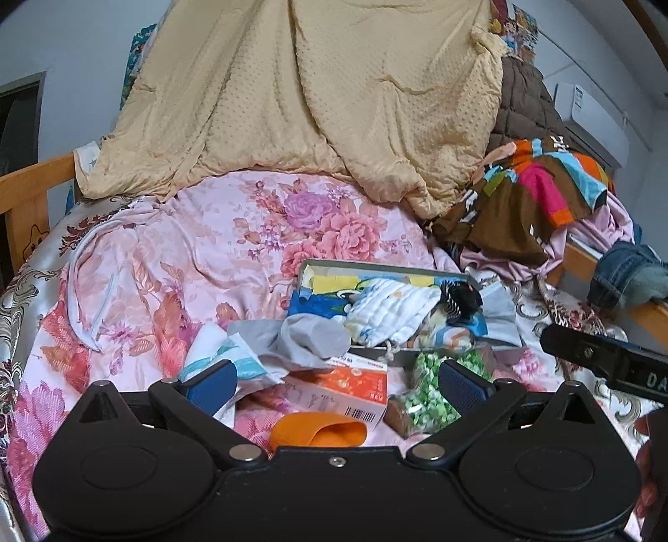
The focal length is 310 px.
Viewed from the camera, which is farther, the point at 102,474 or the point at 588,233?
the point at 588,233

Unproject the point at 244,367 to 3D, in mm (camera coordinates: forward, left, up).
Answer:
(231, 73, -63)

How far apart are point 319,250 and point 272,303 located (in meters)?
0.213

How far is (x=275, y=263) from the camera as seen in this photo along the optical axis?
0.592 metres

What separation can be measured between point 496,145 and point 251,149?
26.07 inches

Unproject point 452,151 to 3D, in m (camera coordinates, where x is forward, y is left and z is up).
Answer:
(0.774, -0.320, 0.380)

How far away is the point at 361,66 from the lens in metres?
0.852

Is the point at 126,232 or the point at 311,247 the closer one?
the point at 126,232

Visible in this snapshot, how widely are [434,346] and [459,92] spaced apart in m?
0.764

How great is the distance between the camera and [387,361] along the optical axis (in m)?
0.368

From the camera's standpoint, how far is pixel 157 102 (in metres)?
0.718

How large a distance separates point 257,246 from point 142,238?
0.258m

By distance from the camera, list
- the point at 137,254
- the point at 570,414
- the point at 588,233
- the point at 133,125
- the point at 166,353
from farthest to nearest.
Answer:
the point at 133,125 → the point at 588,233 → the point at 137,254 → the point at 166,353 → the point at 570,414

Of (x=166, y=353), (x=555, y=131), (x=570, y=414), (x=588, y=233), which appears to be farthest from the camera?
(x=555, y=131)

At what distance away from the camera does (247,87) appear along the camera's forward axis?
713 mm

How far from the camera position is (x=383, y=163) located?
749mm

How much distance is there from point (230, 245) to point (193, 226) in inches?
3.32

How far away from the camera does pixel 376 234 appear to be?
0.718 m

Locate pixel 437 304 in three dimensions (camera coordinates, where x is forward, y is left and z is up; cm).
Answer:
(44.2, -14.6, -2.5)

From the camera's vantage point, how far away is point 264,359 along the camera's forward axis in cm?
26.8

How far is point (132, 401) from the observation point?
80 mm

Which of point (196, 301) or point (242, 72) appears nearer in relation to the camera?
point (196, 301)

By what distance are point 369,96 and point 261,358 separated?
0.934 meters
